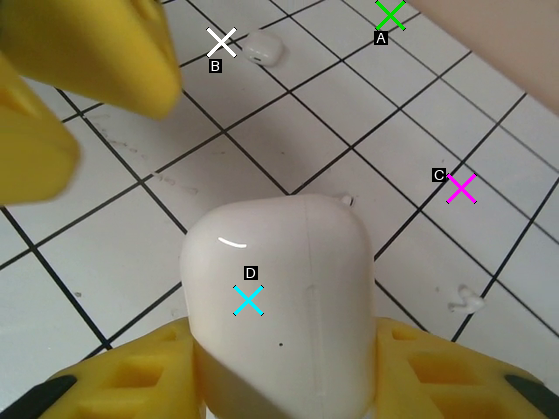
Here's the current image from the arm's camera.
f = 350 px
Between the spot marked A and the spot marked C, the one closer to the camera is the spot marked C.
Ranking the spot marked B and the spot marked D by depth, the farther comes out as the spot marked B.
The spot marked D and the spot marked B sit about 42.1 cm from each other.
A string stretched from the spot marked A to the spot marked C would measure 30.1 cm.
